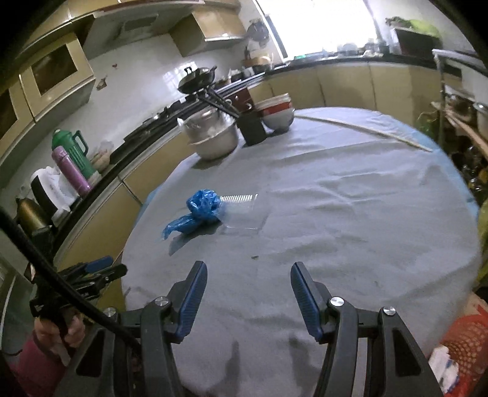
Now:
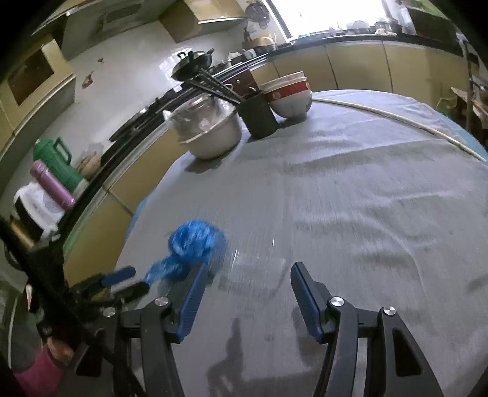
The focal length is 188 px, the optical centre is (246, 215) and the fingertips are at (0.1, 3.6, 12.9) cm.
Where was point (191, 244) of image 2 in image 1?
[206, 201]
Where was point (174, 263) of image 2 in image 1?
[190, 217]
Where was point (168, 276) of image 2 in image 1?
[183, 228]
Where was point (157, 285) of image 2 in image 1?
[170, 242]
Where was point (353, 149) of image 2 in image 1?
[318, 150]
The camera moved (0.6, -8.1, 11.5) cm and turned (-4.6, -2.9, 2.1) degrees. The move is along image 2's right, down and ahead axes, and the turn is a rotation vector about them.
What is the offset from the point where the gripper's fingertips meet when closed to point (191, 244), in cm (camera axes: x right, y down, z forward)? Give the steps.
Same point in image 1: (206, 201)
Lens distortion: small
Without the rotation = (206, 201) rotated by (4.6, 2.9, -2.1) degrees = (215, 187)
Disparity in y = 187 - 244 = -57 px
Pixels from centre = 187 - 215 = -28 px
Depth = (focal length * move down - pixels from centre * move ahead) / disparity = (188 * (-8.1) - (-28) * 11.5) / (-57) = (-1522.8 - (-322)) / (-57) = -1200.8 / (-57) = 21.1 cm
Right of the camera: about -6.3 cm
Down from the camera: about 3.4 cm
Offset = (right, down, depth) - fingertips = (-6.3, 3.4, 21.1) - (0.1, 3.6, 12.9) = (-6.4, -0.2, 8.2) cm
Between the fingers? no
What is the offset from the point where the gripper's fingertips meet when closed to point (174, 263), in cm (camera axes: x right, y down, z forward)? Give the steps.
Same point in image 1: (190, 217)
Lens distortion: small
Without the rotation = (190, 217) rotated by (4.6, 2.9, -2.1) degrees = (200, 204)
Disparity in y = 204 - 263 = -59 px
Pixels from centre = 204 - 215 = -11 px
Depth = (focal length * move down - pixels from centre * move ahead) / disparity = (188 * (-8.1) - (-11) * 11.5) / (-59) = (-1522.8 - (-126.5)) / (-59) = -1396.3 / (-59) = 23.7 cm
Right of the camera: about -9.7 cm
Down from the camera: about 6.5 cm
Offset = (right, down, depth) - fingertips = (-9.7, 6.5, 23.7) - (0.1, 3.6, 12.9) = (-9.8, 2.9, 10.8) cm
Between the fingers? no
